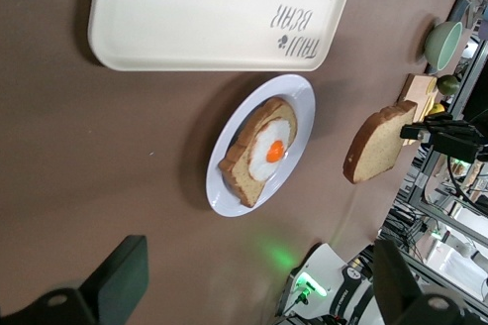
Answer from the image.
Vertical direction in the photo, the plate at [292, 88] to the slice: down.
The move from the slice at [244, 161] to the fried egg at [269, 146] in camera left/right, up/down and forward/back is 0.031 m to the right, 0.017 m up and 0.024 m forward.
